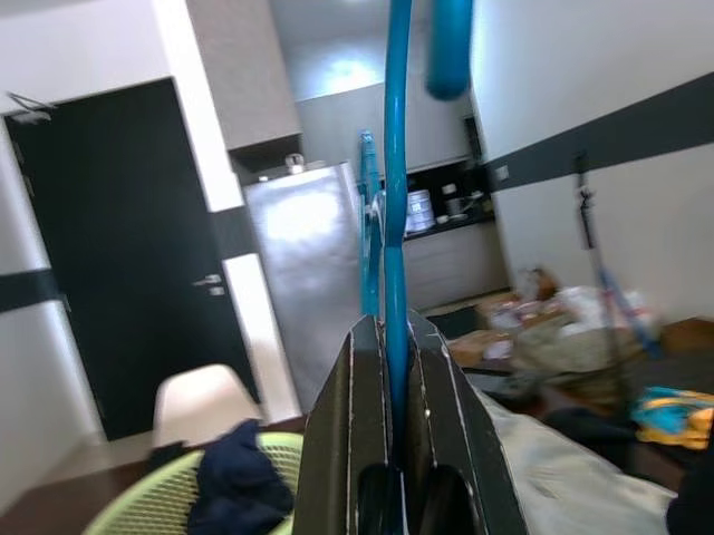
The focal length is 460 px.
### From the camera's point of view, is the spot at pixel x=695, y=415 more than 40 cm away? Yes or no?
Yes.

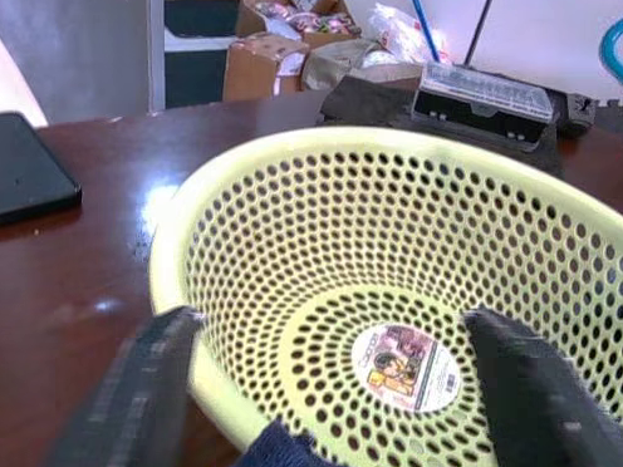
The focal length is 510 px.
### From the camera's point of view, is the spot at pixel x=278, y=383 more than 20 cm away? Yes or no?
Yes.

